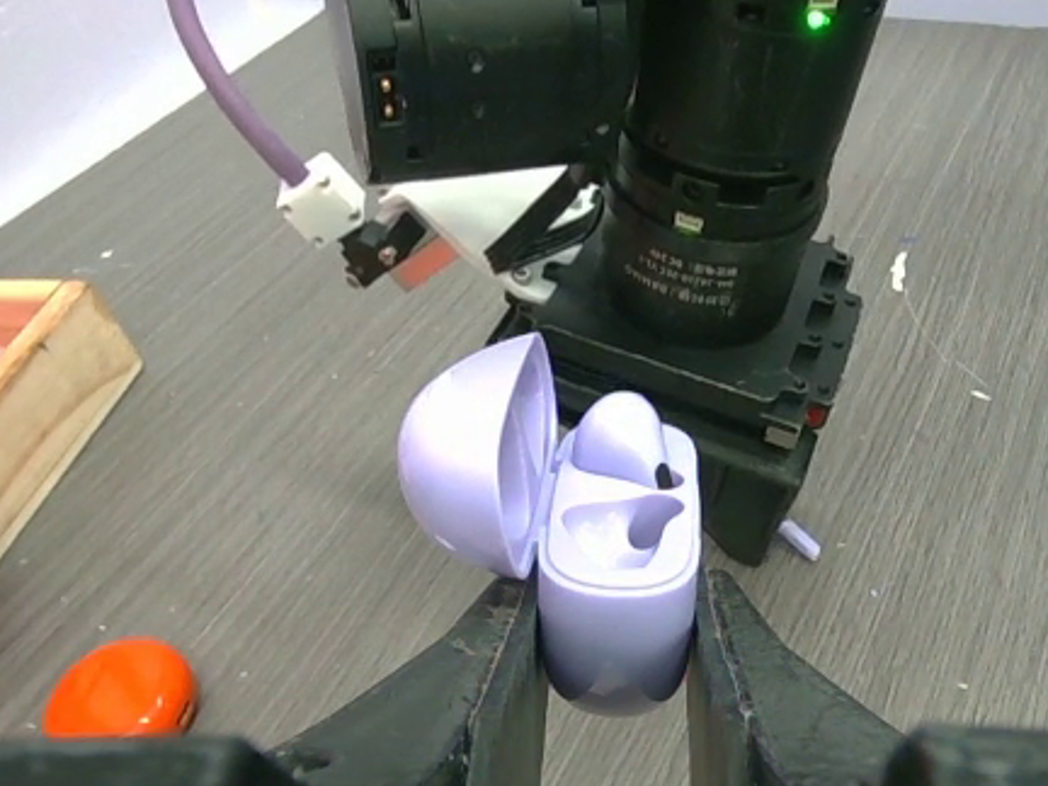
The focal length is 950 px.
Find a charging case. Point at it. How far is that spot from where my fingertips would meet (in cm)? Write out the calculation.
Where the fingertips would meet: at (609, 582), depth ≈ 14.9 cm
Charging case: at (496, 488), depth ≈ 10.9 cm
Ahead = object depth − fingertip depth = 10.9 − 14.9 = -4.0 cm
Right of the fingertips ≈ -1.2 cm
Down from the fingertips ≈ -1.5 cm
Total distance = √(ahead² + right² + down²) = √((-4.0)² + (-1.2)² + (-1.5)²) = 4.4 cm
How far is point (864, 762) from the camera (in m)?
0.074
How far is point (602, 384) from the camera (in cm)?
27.4
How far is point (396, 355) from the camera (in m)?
0.459
